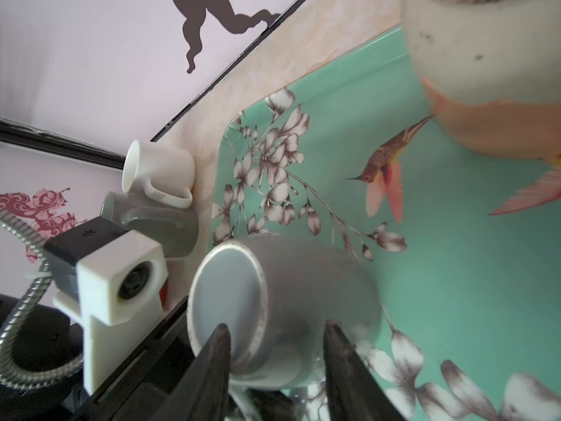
### If the fingers spread to 210mm, is the white-lined mug at pixel x=159, y=168 too wide for them?
No.

### Considering the location of the gray mug at pixel x=166, y=224, what displacement along the camera's left/right, up/down and forward/back would the white-lined mug at pixel x=159, y=168 need to reach it? Give it in mm.
Right: 22mm / down: 75mm / back: 26mm.

